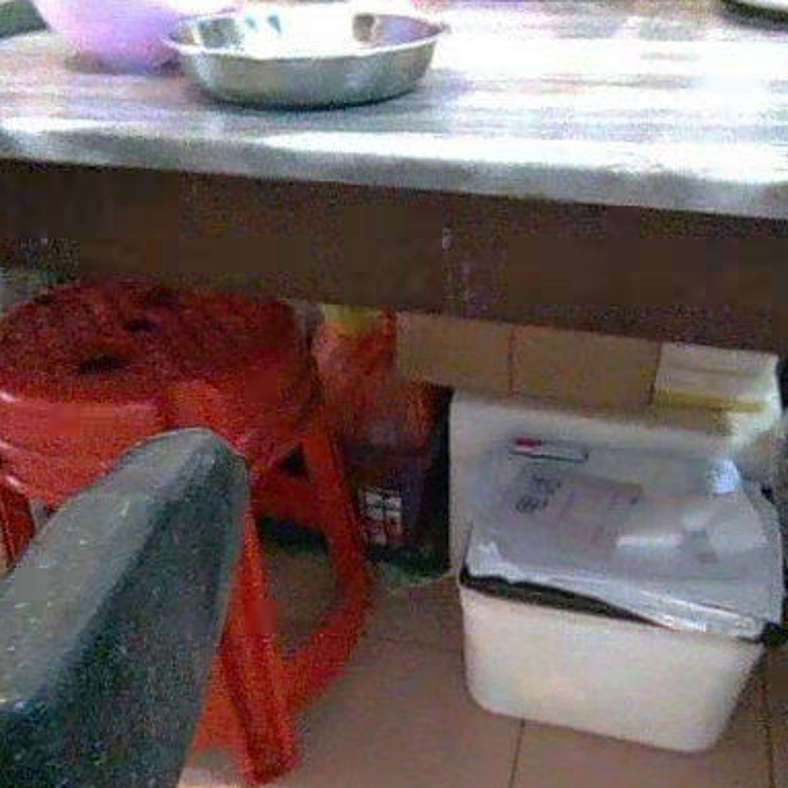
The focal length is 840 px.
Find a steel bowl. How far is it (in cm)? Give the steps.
Position in the image: (371, 62)
Endpoints: (180, 56), (431, 56)
Span in the image = 431 - 180 = 251 px
Actual span ~ 12.9 cm
Depth = focal length * actual span / span in the image = 840 * 12.9 / 251 = 43.2 cm
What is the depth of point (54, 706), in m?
0.058
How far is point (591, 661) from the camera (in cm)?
87.3
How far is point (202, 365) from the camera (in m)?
0.731
